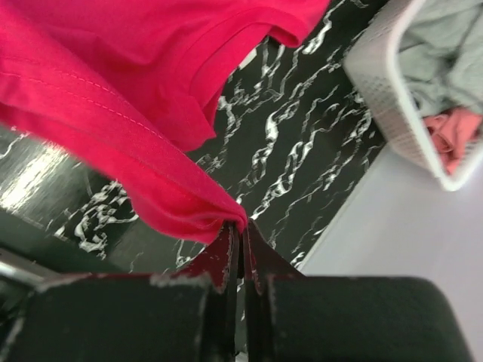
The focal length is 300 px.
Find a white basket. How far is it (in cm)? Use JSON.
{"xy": [371, 64], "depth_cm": 33.1}
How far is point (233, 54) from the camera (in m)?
0.30
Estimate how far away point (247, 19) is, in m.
0.30
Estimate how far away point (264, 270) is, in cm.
8.0
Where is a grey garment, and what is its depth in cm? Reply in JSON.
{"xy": [441, 44], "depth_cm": 35.1}
